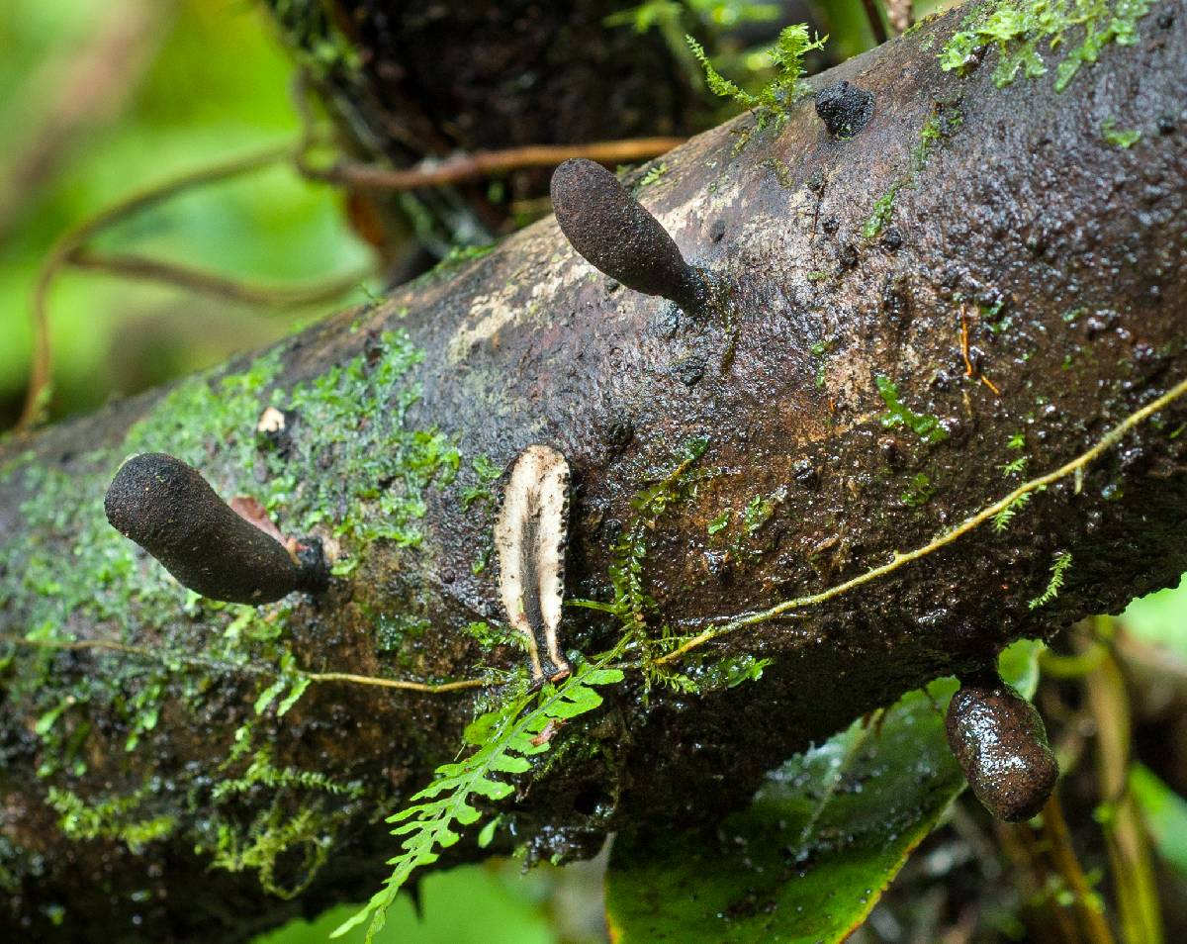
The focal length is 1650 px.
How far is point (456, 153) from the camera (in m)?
0.344
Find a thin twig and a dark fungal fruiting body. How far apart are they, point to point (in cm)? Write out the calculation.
Thin twig: at (489, 162), depth ~ 33.0 cm
Dark fungal fruiting body: at (535, 554), depth ~ 21.6 cm
Gap across the image ~ 7.4 cm
Depth gap = 33.0 - 21.6 = 11.4 cm
Total distance = sqrt(gap across the image**2 + depth gap**2) = sqrt(7.4**2 + 11.4**2) = 13.6 cm
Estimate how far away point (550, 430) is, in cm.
21.9
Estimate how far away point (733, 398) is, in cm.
20.7
